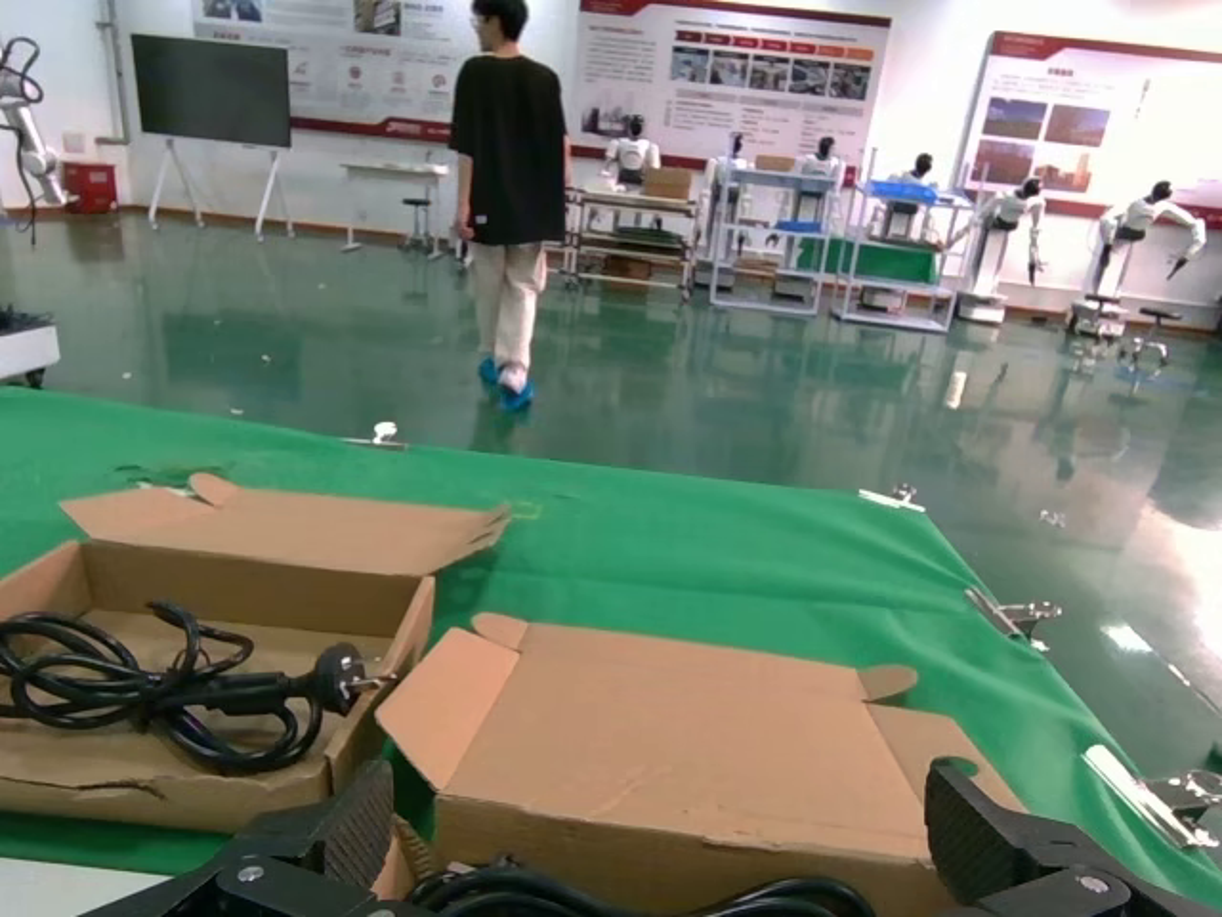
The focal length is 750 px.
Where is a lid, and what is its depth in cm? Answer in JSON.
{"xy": [281, 526], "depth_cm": 62.5}
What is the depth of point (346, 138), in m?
6.415
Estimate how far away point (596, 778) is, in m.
0.364
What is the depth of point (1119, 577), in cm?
277.1
